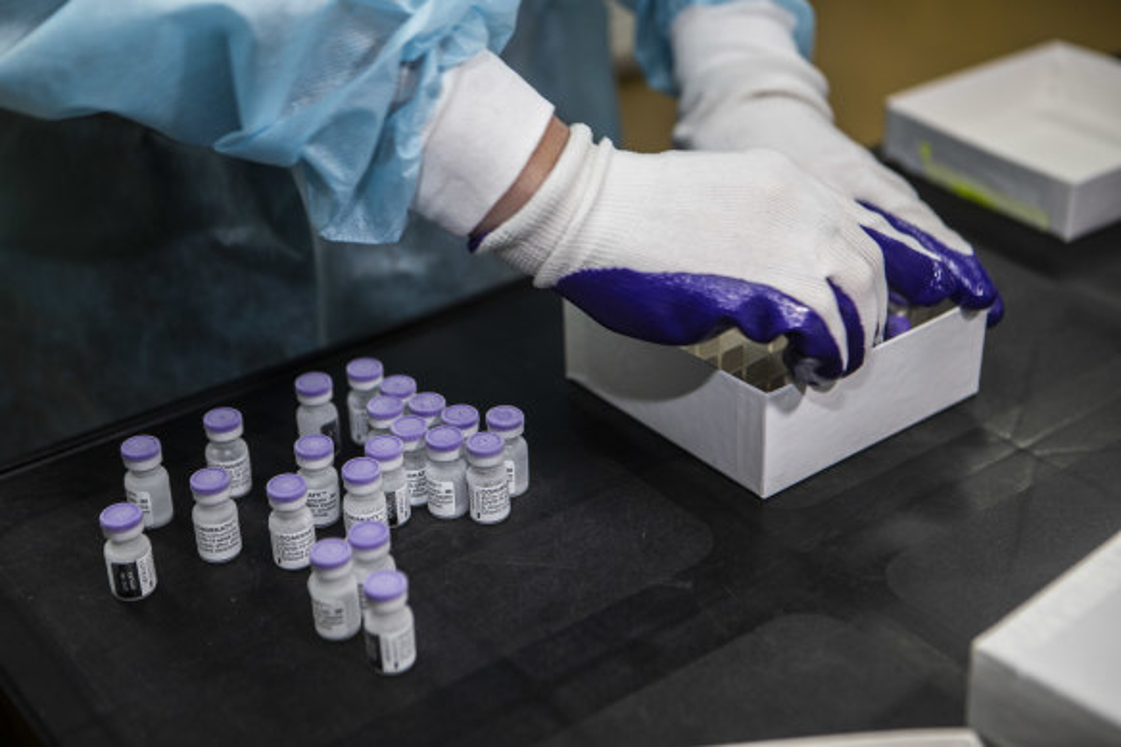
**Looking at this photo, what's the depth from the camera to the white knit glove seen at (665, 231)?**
That's 771 millimeters.

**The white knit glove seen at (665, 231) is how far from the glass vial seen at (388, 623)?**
It comes to 193 millimeters.

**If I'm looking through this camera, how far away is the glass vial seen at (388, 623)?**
Around 695 millimeters.

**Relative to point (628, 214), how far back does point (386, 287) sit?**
Roughly 182 millimeters.

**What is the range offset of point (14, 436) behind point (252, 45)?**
It's 189 millimeters farther away.

